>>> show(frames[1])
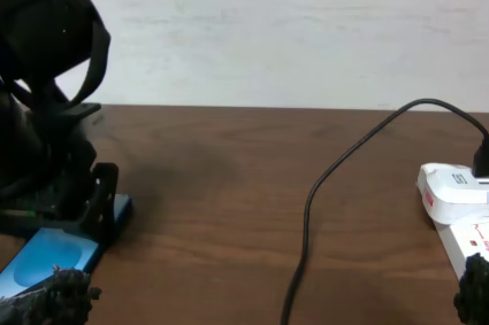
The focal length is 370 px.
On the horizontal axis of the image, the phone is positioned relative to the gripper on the left.
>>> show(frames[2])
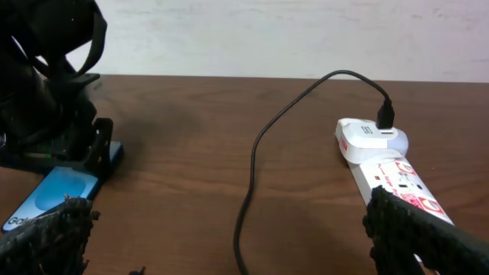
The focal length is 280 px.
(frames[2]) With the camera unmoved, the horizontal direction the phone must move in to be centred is right.
